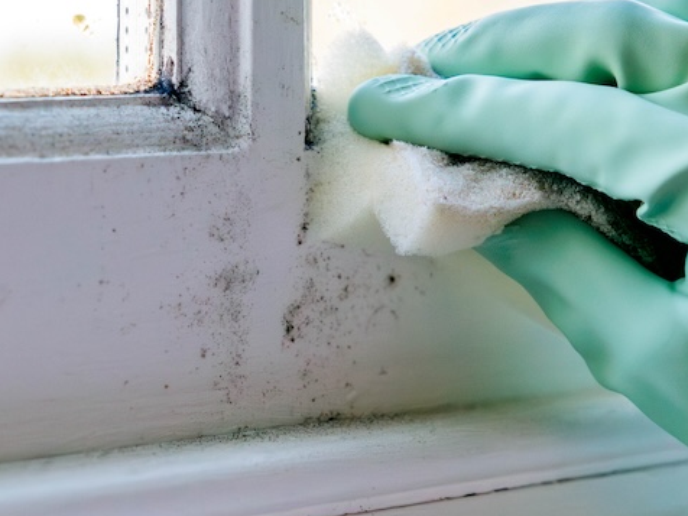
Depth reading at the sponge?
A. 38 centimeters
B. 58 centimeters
A. 38 centimeters
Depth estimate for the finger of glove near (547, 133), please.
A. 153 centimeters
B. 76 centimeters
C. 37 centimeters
C. 37 centimeters
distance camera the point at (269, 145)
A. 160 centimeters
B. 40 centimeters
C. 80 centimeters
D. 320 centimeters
B. 40 centimeters
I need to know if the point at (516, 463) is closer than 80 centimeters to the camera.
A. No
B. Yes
B. Yes
